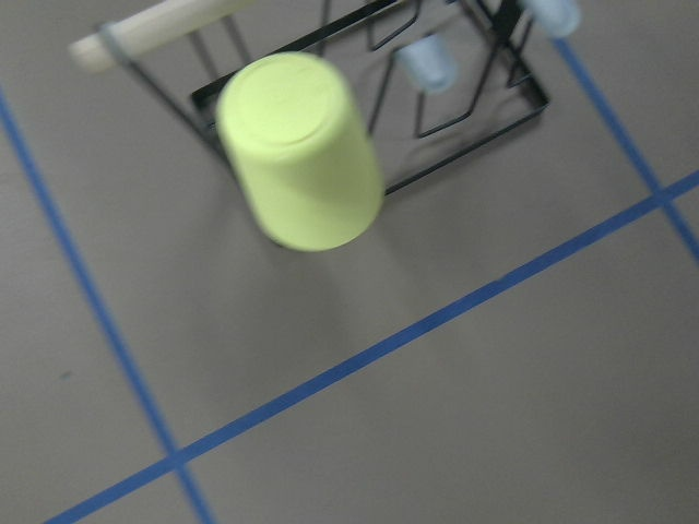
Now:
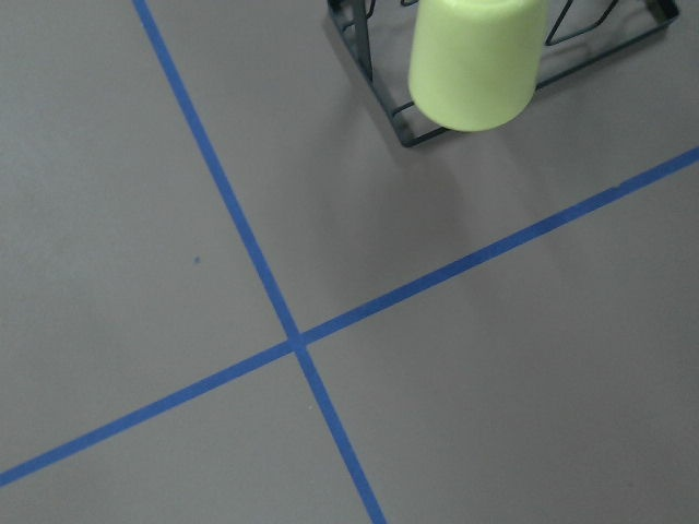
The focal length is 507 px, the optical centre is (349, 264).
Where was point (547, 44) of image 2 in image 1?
[417, 136]
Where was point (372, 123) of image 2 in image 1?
[248, 223]
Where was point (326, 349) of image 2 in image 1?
[207, 465]
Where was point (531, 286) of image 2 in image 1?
[418, 387]
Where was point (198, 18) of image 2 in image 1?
[66, 120]
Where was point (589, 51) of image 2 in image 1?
[464, 141]
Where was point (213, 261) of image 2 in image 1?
[85, 376]
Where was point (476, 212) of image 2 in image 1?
[358, 311]
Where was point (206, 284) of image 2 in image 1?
[79, 401]
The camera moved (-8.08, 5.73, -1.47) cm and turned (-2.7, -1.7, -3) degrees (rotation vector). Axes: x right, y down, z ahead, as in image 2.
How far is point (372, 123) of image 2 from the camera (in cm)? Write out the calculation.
Same point in image 1: (248, 223)
Lens distortion: small
Corrected for the turn = (248, 223) rotated by (2.7, 1.7, 3) degrees = (266, 194)
Disparity in x = 266 − 372 = -106 px
Pixels from centre = 266 − 349 = -83 px
Depth = (focal length × move right − pixels from centre × move ahead) ÷ disparity = (507 × (-8.08) − (-83) × (-1.47)) ÷ (-106) = (-4096.56 − 122.01) ÷ (-106) = -4218.57 ÷ (-106) = 39.8 cm
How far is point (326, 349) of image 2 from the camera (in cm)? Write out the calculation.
Same point in image 1: (207, 465)
Lens distortion: small
Corrected for the turn = (207, 465) rotated by (2.7, 1.7, 3) degrees = (216, 429)
Disparity in x = 216 − 326 = -110 px
Pixels from centre = 216 − 349 = -133 px
Depth = (focal length × move right − pixels from centre × move ahead) ÷ disparity = (507 × (-8.08) − (-133) × (-1.47)) ÷ (-110) = (-4096.56 − 195.51) ÷ (-110) = -4292.07 ÷ (-110) = 39.0 cm
